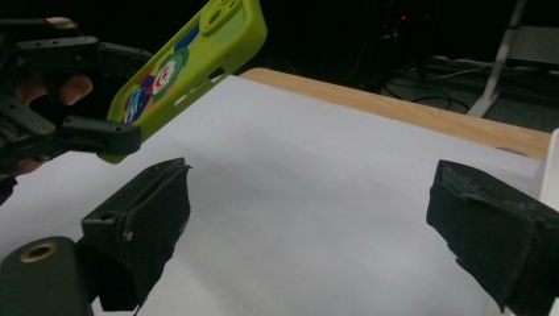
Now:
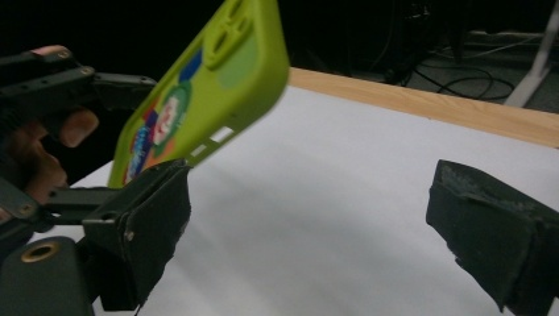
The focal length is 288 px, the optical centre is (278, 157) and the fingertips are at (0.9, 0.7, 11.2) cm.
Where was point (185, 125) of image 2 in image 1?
[184, 73]
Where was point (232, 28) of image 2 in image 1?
[225, 6]
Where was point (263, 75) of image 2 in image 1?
[250, 28]
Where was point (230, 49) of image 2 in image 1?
[222, 20]
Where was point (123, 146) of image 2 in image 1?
[116, 106]
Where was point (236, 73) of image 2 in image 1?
[226, 30]
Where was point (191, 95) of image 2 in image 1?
[189, 55]
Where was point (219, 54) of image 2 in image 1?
[213, 24]
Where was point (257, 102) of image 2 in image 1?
[246, 45]
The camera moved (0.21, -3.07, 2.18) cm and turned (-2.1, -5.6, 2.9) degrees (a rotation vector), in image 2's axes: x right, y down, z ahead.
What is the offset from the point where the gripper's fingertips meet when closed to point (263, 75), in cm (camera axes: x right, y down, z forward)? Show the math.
In image 1: (250, 28)
Lens distortion: small
With the camera's turn undone = (250, 28) rotated by (2.1, 5.6, -2.9) degrees = (271, 17)
Shift in y = 17 - 75 = -58 px
Pixels from centre = 17 - 157 = -140 px
Depth = (focal length × move down - pixels from centre × move ahead) / shift = (288 × (-3.07) - (-140) × 2.18) / (-58) = (-884.16 - (-305.2)) / (-58) = -578.96 / (-58) = 10.0 cm
Right of the camera = (x - centre x) × depth / focal length = (263 - 278) × 10.0 / 288 = -0.5 cm
Down from the camera = (y - centre y) × depth / focal length = (75 - 157) × 10.0 / 288 = -2.8 cm
From the fingertips = (right, down, depth) - fingertips = (-0.5, -2.8, 10.0) - (0.9, 0.7, 11.2) = (-1.4, -3.5, -1.2) cm
Would the fingertips close on that exact spot? no
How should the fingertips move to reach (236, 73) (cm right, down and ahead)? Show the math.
In image 1: (226, 30)
Lens distortion: small
With the camera's turn undone = (226, 30) rotated by (2.1, 5.6, -2.9) degrees = (247, 21)
Shift in y = 21 - 73 = -52 px
Pixels from centre = 21 - 157 = -136 px
Depth = (focal length × move down - pixels from centre × move ahead) / shift = (288 × (-3.07) - (-136) × 2.18) / (-52) = (-884.16 - (-296.48)) / (-52) = -587.68 / (-52) = 11.3 cm
Right of the camera = (x - centre x) × depth / focal length = (236 - 278) × 11.3 / 288 = -1.6 cm
Down from the camera = (y - centre y) × depth / focal length = (73 - 157) × 11.3 / 288 = -3.3 cm
From the fingertips = (right, down, depth) - fingertips = (-1.6, -3.3, 11.3) - (0.9, 0.7, 11.2) = (-2.5, -4.0, 0.1) cm
Would the fingertips close on that exact spot? no
